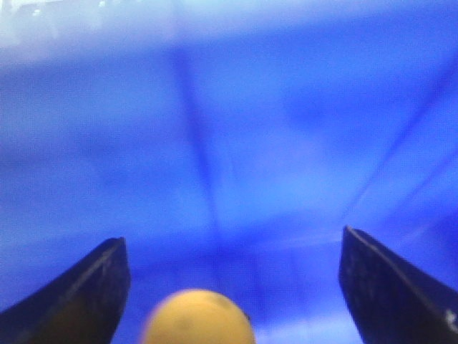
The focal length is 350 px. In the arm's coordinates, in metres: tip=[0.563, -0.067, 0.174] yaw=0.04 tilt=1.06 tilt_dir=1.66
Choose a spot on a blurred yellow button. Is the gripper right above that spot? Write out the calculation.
Blurred yellow button: pixel (199, 318)
Where the gripper would land: (252, 337)
Error right in the image ≈ -0.015 m
Error up in the image ≈ -0.012 m (measured parallel to the ground, though from here the point appears above the landing spot)
Image right, in the arm's axes = (cos(yaw), sin(yaw)) = (cos(0.04), sin(0.04)) = (0.999, 0.040)
Image up, in the arm's axes = (-sin(yaw), cos(yaw)) = (-0.040, 0.999)
Move = error right × image right + error up × image up = -0.015 × (0.999, 0.040) + (-0.012) × (-0.040, 0.999) = (-0.015, -0.013) m
Goal = tip + move = (0.563, -0.067) + (-0.015, -0.013) = (0.548, -0.080) m
Length of the move = √((-0.015)² + (-0.013)²) = 0.01985 m
Lined up (within 0.02 m)? 0.01985 < 0.02, so yes
